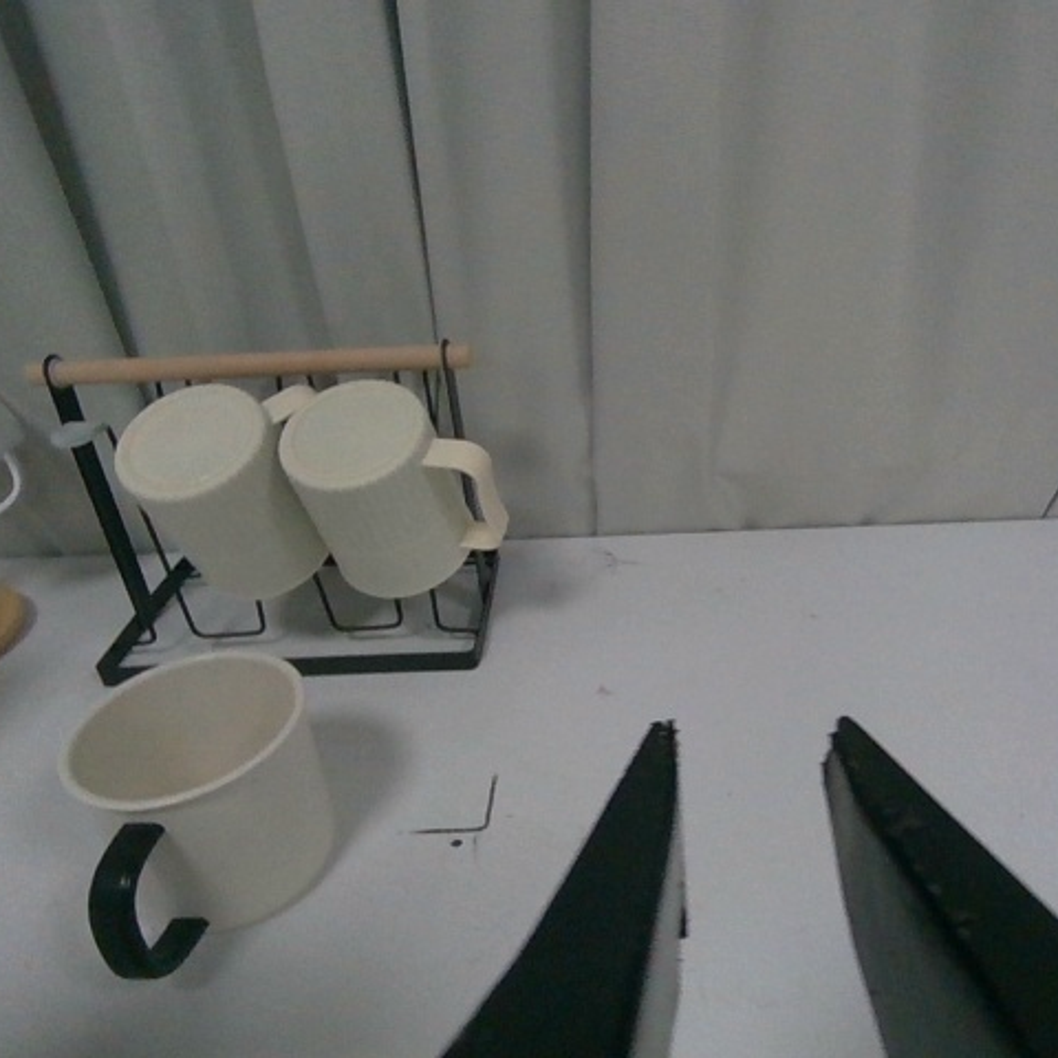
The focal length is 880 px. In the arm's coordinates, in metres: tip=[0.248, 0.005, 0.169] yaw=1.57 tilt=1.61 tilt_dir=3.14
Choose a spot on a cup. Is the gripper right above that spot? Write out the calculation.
Cup: at (197, 759)
Going straight down, the gripper lands: below the image
Offset right in the image ≈ -0.221 m
Offset up in the image ≈ 0.233 m
Image right, in the arm's axes = (cos(yaw), sin(yaw)) = (cos(1.57), sin(1.57)) = (0.001, 1.000)
Image up, in the arm's axes = (-sin(yaw), cos(yaw)) = (-1.000, 0.001)
Move = offset right × image right + offset up × image up = -0.221 × (0.001, 1.000) + 0.233 × (-1.000, 0.001) = (-0.233, -0.221) m
New position = tip + move = (0.248, 0.005) + (-0.233, -0.221) = (0.015, -0.216) m
Distance to move = √((-0.233)² + (-0.221)²) = 0.321 m
Lined up (within 0.02 m)? 0.321 ≥ 0.02, so no
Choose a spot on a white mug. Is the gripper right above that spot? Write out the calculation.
White mug: at (197, 463)
Going straight down, the gripper lands: below the image
Offset right in the image ≈ -0.226 m
Offset up in the image ≈ 0.311 m
Image right, in the arm's axes = (cos(yaw), sin(yaw)) = (cos(1.57), sin(1.57)) = (0.001, 1.000)
Image up, in the arm's axes = (-sin(yaw), cos(yaw)) = (-1.000, 0.001)
Move = offset right × image right + offset up × image up = -0.226 × (0.001, 1.000) + 0.311 × (-1.000, 0.001) = (-0.311, -0.226) m
New position = tip + move = (0.248, 0.005) + (-0.311, -0.226) = (-0.063, -0.221) m
Distance to move = √((-0.311)² + (-0.226)²) = 0.384 m
Lined up (within 0.02 m)? 0.384 ≥ 0.02, so no
